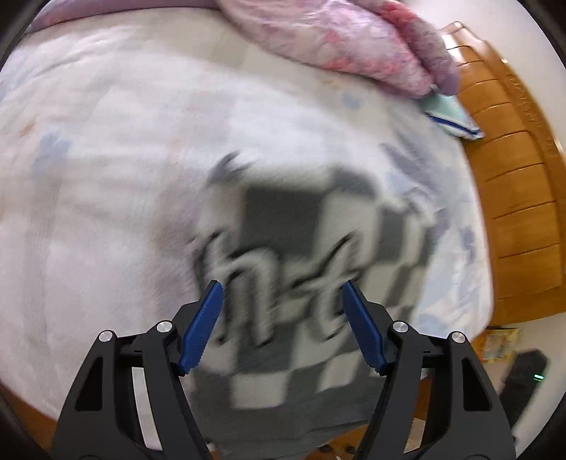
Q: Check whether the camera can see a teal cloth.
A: yes
